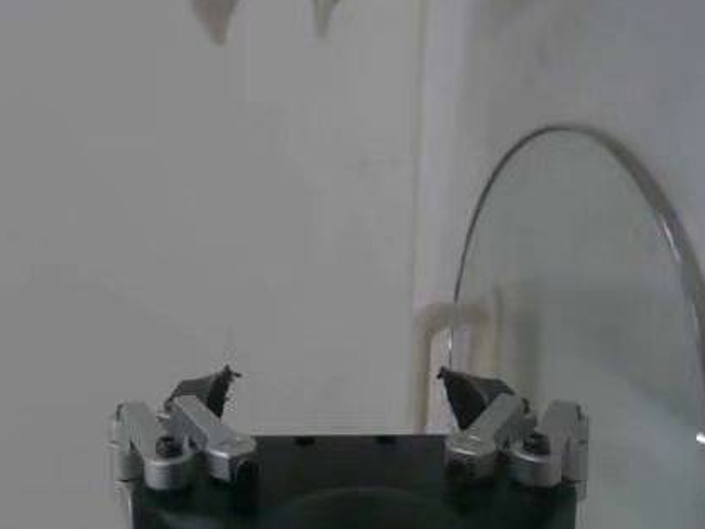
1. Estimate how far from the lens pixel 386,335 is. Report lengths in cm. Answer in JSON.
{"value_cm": 64.4}
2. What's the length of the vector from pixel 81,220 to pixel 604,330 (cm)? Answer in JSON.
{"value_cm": 51.5}
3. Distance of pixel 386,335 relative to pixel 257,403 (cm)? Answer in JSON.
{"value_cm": 16.4}
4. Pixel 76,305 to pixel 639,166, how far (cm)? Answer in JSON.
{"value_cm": 54.2}
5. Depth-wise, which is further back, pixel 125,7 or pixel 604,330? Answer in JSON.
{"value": "pixel 125,7"}
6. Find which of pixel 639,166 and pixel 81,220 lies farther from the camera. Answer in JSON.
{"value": "pixel 81,220"}
